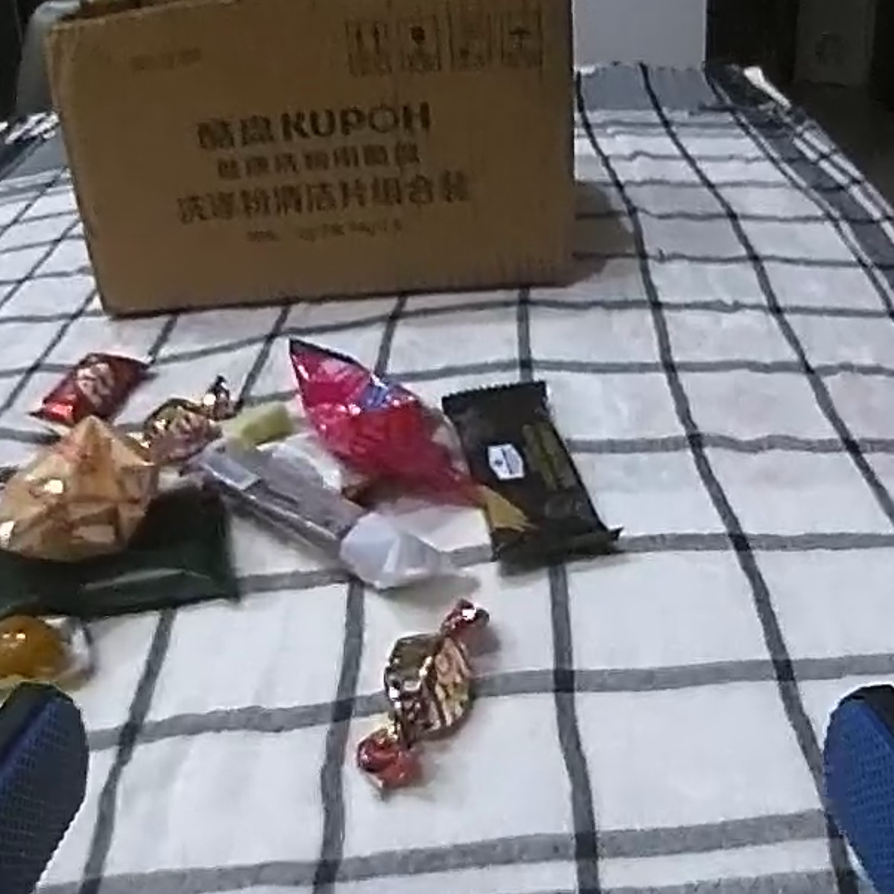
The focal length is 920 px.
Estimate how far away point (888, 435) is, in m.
0.330
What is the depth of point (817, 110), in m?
3.092
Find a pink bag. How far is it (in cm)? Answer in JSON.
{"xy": [377, 423], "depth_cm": 30.8}
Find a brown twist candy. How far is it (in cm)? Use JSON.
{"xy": [429, 693], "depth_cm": 23.3}
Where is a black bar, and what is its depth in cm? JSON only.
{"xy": [528, 470], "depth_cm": 31.4}
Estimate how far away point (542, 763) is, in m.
0.228
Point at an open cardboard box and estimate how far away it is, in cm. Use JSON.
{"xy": [327, 128], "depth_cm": 38.7}
